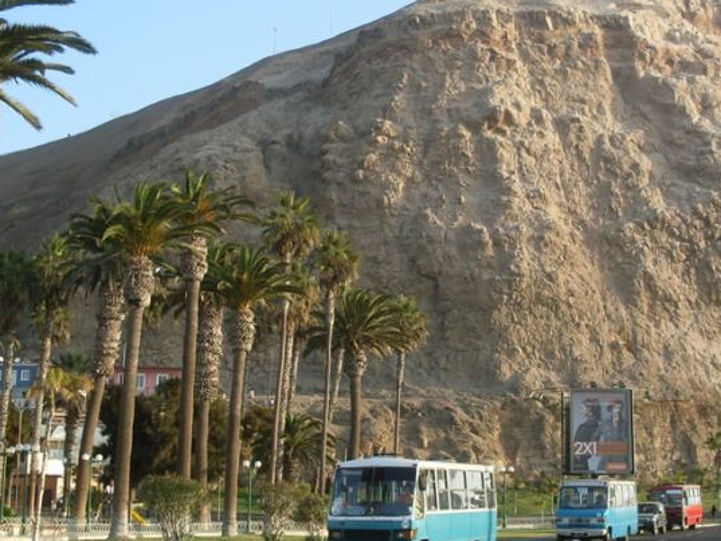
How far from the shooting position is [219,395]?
249 feet

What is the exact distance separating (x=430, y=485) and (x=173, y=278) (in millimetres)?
27867

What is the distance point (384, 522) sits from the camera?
2367cm

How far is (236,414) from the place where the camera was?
42200 mm

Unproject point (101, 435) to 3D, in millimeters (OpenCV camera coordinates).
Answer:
(-16555, 10563, 75077)

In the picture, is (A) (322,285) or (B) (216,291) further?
(A) (322,285)

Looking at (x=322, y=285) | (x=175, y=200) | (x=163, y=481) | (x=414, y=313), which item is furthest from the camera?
(x=414, y=313)

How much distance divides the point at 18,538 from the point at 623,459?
38.4 metres

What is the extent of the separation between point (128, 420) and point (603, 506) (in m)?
16.4

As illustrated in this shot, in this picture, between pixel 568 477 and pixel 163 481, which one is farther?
pixel 568 477

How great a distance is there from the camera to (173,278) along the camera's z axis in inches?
1998

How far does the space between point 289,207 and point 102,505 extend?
19284mm

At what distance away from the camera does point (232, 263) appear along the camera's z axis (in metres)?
43.7

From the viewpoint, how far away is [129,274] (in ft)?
123

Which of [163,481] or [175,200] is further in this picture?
[175,200]

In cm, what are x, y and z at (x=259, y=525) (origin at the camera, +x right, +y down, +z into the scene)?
(-433, 1102, 5033)

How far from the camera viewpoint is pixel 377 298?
56.6m

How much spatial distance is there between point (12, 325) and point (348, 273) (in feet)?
54.8

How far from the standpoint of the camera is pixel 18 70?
27.7 metres

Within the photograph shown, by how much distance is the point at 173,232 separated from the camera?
123 ft

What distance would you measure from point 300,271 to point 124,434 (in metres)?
19.5

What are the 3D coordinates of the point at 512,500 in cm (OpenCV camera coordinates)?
(1045, 1580, 7914)

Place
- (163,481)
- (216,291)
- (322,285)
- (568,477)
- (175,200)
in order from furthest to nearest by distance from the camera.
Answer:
1. (568,477)
2. (322,285)
3. (216,291)
4. (175,200)
5. (163,481)
